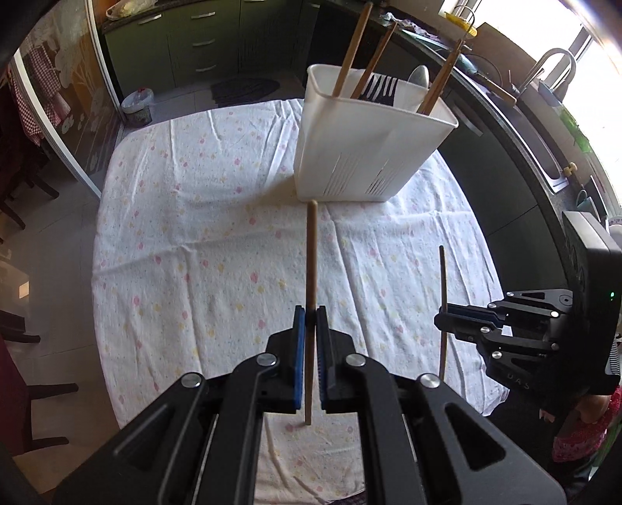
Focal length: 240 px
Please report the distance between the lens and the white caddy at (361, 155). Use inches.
From where the picture was taken, the white caddy at (361, 155) is about 8.5 in away.
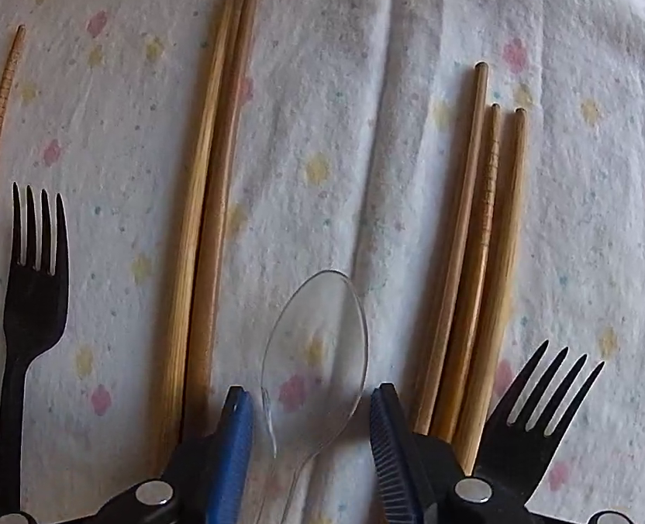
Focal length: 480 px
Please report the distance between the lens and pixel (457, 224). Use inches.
From where the picture was taken, pixel (457, 224) is about 5.1 in away.
